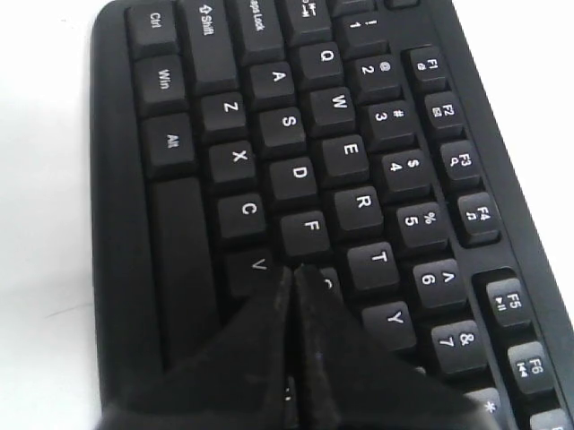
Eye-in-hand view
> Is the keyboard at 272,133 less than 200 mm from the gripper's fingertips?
yes
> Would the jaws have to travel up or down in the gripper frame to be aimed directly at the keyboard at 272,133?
up
